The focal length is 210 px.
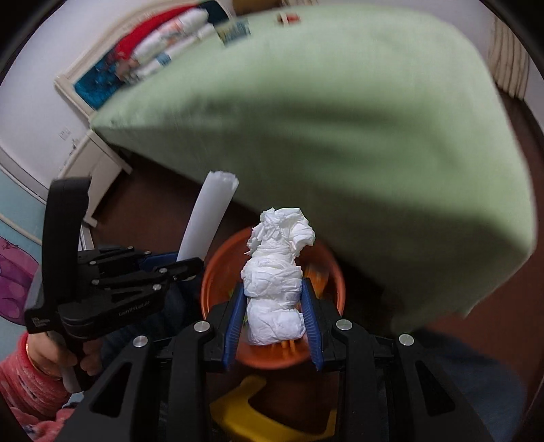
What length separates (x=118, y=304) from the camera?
96 mm

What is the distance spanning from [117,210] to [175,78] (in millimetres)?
1207

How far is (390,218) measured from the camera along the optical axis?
6.52 inches

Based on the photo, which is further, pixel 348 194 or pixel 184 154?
pixel 184 154

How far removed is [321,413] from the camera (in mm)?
408

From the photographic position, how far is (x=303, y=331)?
98mm

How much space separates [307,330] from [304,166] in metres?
0.162

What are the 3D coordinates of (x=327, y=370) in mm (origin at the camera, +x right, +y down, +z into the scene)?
(19, 47, 61)

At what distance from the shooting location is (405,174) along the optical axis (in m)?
0.128

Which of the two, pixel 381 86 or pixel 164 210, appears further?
pixel 164 210

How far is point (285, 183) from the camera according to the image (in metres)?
0.255

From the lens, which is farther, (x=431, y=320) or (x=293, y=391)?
(x=293, y=391)

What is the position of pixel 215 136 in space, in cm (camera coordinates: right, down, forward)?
(-8.1, -14.0, 26.0)

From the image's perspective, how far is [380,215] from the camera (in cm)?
17.2

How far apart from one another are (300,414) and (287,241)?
568mm

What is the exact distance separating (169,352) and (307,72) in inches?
8.30

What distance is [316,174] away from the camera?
0.648 feet

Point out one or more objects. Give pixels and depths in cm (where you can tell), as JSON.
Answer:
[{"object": "white nightstand", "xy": [91, 159]}, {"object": "green bed", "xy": [340, 112], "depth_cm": 13.9}, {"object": "blue box", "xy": [235, 30]}, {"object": "foam tube", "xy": [209, 217], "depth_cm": 18.2}, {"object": "orange bin", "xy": [217, 268], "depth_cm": 37.1}]
